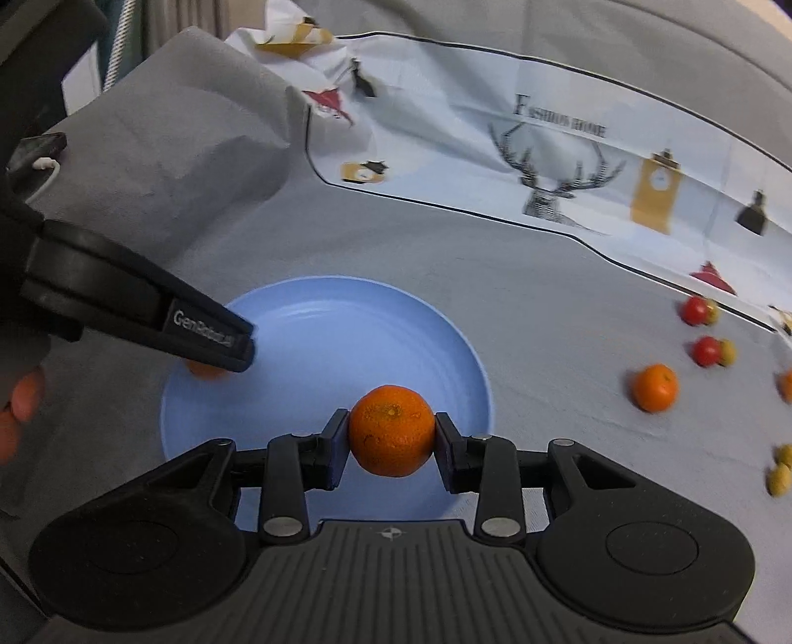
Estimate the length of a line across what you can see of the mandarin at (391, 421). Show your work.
Real span ≈ 3.3 cm
Edge pixels: (387, 476), (395, 385)
Span in pixels = √((395 - 387)² + (476 - 385)²) = 91 px
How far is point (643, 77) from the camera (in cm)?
29.8
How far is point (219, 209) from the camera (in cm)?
30.5
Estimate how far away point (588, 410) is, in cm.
22.8
